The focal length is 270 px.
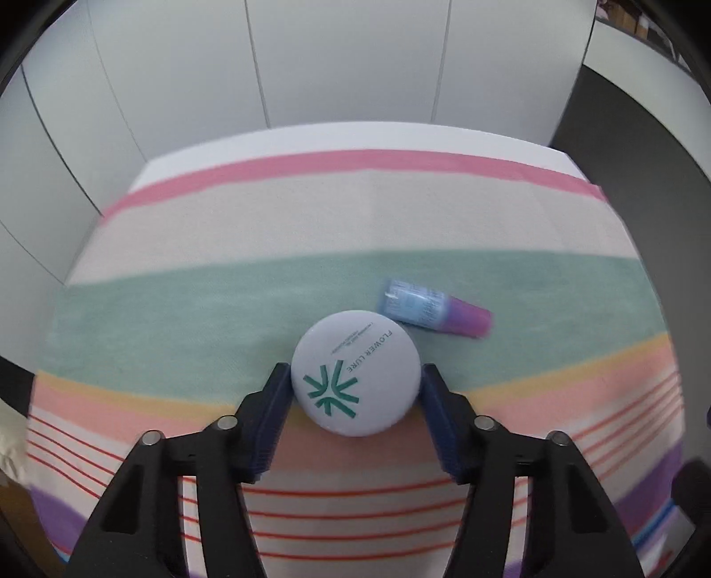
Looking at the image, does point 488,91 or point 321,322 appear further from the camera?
point 488,91

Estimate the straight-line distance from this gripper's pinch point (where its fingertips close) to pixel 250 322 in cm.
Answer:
5.8

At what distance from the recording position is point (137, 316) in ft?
0.445

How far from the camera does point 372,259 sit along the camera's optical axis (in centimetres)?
15.3

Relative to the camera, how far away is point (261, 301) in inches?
5.54

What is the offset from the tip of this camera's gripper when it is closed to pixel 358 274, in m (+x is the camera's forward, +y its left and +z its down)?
(0.018, -0.004, -0.049)

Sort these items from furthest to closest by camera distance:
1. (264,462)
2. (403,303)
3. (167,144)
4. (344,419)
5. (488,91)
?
(167,144), (488,91), (403,303), (344,419), (264,462)

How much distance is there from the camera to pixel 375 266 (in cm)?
15.1

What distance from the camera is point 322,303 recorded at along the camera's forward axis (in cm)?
14.0

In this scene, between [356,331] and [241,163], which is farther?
[241,163]

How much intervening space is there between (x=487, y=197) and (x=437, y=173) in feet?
0.142

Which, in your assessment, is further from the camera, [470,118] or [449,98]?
[470,118]

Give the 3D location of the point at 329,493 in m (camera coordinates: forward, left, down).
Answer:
(0.098, 0.010, 0.085)

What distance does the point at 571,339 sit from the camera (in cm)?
12.8

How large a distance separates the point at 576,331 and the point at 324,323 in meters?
0.156

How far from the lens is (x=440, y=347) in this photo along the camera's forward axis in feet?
0.423

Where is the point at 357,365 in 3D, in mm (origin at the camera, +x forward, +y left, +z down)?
(106, -2, 25)

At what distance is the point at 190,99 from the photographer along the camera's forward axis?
49.7 cm

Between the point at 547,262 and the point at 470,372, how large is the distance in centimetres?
10.4

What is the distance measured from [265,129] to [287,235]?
2.250ft

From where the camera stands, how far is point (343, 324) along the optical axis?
11.3cm

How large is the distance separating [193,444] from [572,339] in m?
0.199

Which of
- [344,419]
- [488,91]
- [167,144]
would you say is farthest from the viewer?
[167,144]

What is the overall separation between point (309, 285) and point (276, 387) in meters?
0.063

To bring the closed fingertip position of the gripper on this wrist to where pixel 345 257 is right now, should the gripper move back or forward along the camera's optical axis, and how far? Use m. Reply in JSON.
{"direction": "forward", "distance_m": 0.023}

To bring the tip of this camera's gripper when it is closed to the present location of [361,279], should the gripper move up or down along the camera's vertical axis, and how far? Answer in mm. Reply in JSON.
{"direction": "up", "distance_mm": 46}

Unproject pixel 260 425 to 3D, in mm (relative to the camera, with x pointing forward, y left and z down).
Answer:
(78, 30, 40)
